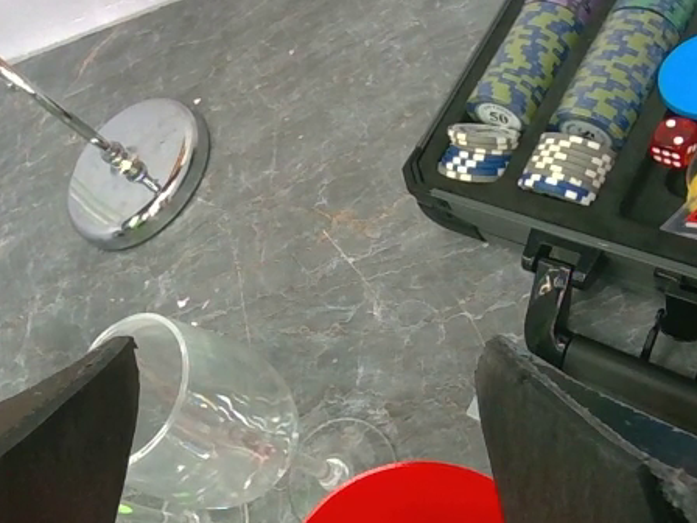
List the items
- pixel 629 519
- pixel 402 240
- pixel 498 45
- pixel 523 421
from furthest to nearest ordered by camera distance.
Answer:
pixel 402 240 > pixel 498 45 > pixel 523 421 > pixel 629 519

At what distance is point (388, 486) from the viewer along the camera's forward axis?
0.199 m

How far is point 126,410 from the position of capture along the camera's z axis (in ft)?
0.442

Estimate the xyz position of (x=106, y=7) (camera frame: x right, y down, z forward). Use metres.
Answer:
(-0.270, -0.284, 0.739)

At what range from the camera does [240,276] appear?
48.2 cm

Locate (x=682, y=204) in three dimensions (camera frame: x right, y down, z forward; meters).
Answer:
(0.157, -0.027, 0.324)

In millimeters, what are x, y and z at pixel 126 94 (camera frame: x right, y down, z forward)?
(-220, -166, 658)

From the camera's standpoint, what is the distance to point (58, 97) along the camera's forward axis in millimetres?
718

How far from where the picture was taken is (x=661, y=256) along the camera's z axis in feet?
1.000

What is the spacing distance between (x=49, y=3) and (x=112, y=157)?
0.327 metres

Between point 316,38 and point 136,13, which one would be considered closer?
point 316,38

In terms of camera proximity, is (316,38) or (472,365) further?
(316,38)

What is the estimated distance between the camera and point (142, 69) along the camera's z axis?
2.182 feet

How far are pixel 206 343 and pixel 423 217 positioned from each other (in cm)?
22.2

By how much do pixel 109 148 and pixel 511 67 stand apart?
33.5cm

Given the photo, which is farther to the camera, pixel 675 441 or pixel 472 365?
pixel 472 365

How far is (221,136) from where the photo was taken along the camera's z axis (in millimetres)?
562

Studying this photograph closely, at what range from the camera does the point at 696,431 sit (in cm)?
29.9

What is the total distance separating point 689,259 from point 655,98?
0.295ft

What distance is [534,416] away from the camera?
112 mm

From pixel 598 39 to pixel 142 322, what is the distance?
0.892 feet

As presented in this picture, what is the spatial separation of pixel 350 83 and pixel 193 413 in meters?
0.352

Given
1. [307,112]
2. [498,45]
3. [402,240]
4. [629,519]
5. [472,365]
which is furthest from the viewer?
[307,112]
